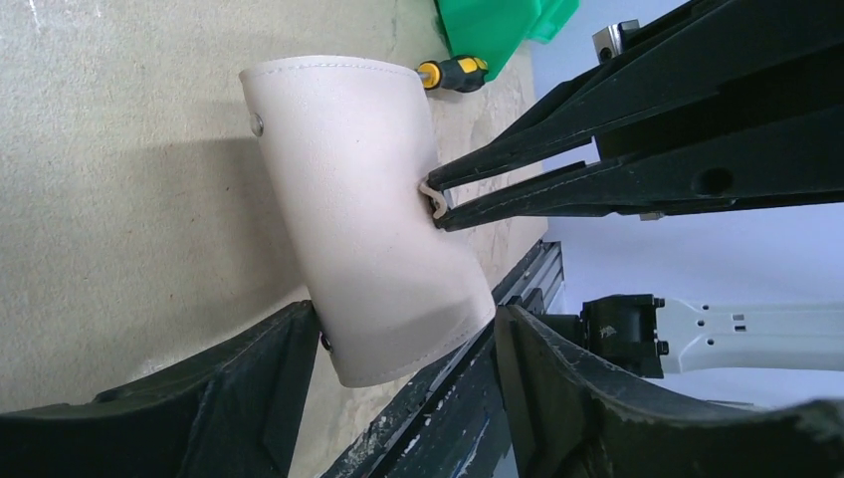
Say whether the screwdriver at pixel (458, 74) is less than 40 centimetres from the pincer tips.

Yes

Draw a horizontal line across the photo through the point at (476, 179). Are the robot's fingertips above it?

No

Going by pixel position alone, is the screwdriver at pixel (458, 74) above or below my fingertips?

Above

